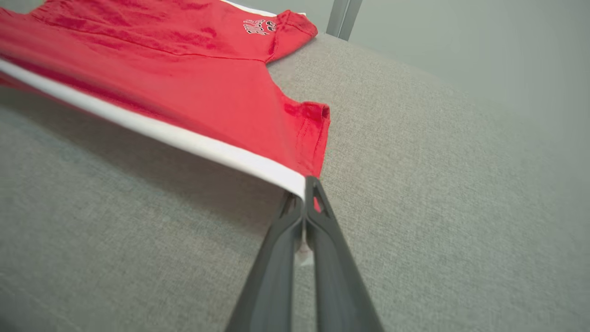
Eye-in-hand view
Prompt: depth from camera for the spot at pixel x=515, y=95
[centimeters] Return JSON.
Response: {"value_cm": 55.8}

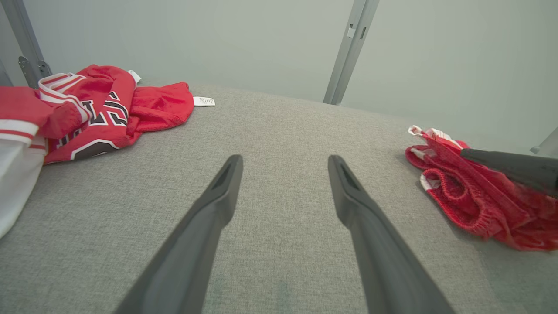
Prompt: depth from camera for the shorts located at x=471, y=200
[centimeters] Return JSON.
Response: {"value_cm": 21.2}

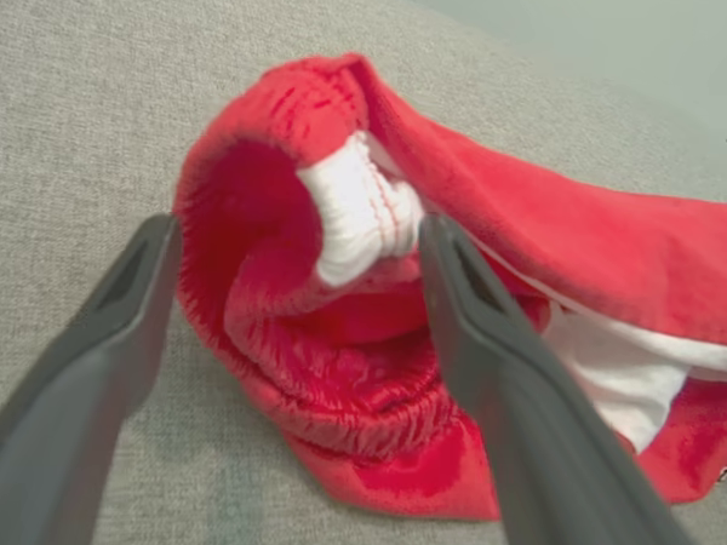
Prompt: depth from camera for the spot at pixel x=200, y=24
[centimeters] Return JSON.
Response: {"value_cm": 22.4}

